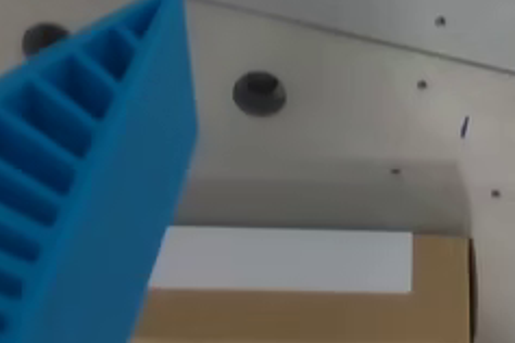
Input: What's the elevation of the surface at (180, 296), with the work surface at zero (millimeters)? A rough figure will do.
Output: Its height is 43mm.
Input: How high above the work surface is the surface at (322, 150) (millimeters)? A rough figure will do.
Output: Its height is 0mm.
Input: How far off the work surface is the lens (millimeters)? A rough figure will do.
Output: It's 385mm up.
